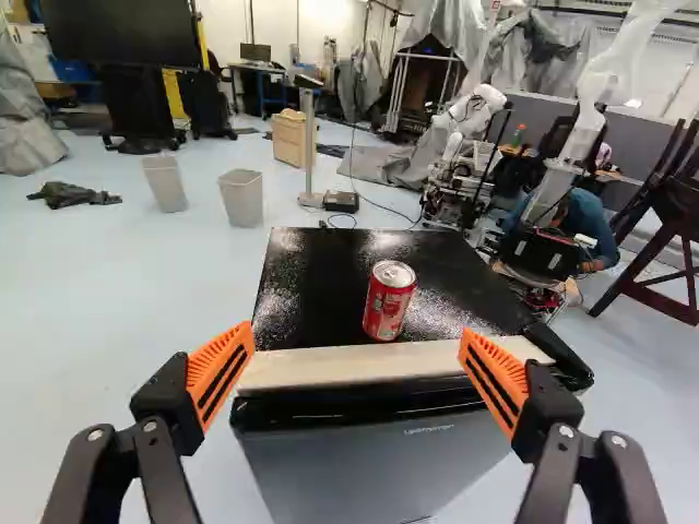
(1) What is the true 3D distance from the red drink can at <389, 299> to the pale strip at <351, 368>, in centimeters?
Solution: I get 10.4 centimeters.
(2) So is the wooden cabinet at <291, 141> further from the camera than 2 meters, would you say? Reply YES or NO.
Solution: YES
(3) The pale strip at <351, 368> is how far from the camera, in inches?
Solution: Depth: 13.3 inches.
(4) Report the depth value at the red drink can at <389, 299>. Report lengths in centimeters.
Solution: Its depth is about 32.5 centimeters.
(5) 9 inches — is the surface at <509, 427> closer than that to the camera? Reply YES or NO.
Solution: YES
